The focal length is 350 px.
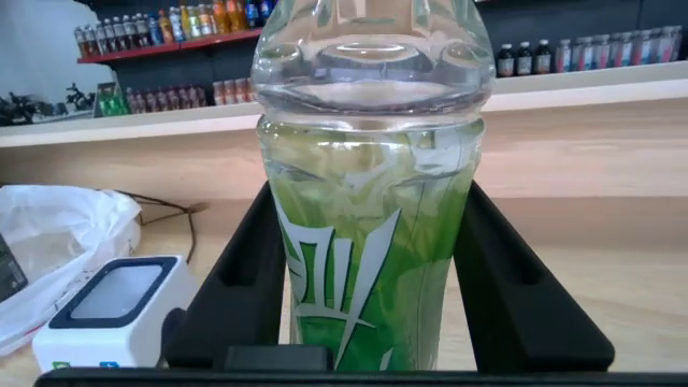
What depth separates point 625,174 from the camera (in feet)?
1.64

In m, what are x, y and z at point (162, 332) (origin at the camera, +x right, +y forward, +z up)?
(-0.169, 0.333, -0.132)

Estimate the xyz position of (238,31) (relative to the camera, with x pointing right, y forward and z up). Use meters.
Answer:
(-0.538, 1.828, 0.848)

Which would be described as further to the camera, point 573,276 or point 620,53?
point 620,53

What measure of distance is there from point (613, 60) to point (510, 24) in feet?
1.49

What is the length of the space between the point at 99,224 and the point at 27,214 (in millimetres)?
98

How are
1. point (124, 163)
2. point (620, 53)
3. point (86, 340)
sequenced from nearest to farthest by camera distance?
1. point (86, 340)
2. point (124, 163)
3. point (620, 53)

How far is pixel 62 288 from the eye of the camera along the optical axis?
0.43 meters

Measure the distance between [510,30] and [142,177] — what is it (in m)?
1.63

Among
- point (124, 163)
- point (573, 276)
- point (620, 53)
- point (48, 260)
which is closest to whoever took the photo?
point (573, 276)

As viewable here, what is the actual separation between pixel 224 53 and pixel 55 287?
1789 millimetres

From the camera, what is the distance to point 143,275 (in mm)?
363

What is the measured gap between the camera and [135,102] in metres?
2.08

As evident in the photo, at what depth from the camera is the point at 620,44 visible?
146.1 cm

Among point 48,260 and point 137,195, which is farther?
point 137,195

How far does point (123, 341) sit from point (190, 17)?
1.95m

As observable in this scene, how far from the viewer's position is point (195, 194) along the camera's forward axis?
2.468 feet

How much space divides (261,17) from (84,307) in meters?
1.77

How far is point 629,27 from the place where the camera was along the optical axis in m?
1.50

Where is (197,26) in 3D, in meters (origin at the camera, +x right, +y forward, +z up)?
(-0.755, 1.836, 0.881)

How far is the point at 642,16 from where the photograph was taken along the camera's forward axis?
1.49 meters

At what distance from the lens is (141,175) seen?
78.0 centimetres

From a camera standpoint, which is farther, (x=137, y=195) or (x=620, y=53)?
(x=620, y=53)
